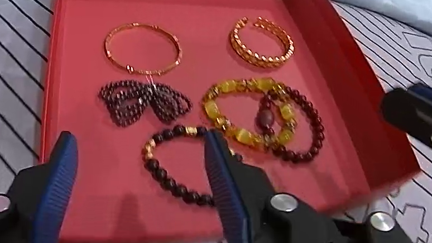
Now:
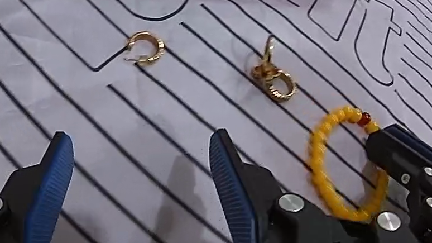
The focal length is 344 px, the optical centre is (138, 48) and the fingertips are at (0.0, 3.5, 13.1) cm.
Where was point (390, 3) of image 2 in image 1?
[423, 202]
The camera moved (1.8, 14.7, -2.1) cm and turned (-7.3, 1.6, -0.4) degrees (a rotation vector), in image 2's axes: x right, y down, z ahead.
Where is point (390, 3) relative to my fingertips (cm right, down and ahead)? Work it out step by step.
In image 1: (423, 202)
Lens distortion: too large to triangulate
Depth by eye: about 24.2 cm
Right of the camera: about 22.2 cm
Down from the camera: about -3.9 cm
From the fingertips = (right, down, depth) - fingertips = (22.2, -3.9, 24.2) - (0.0, 3.5, 13.1) = (22.2, -7.4, 11.1) cm
Between the fingers? no
